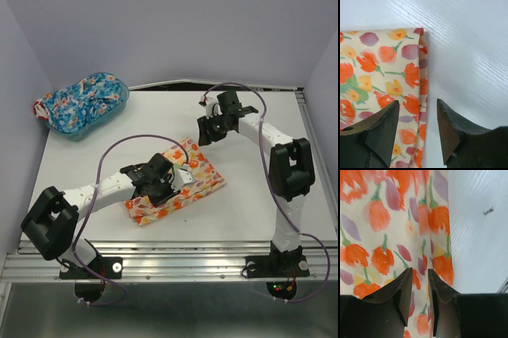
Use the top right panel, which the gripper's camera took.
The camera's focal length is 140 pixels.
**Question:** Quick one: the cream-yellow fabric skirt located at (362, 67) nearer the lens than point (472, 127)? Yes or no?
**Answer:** No

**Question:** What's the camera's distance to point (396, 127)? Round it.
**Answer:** Approximately 13 cm

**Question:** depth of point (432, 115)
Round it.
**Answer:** Approximately 21 cm

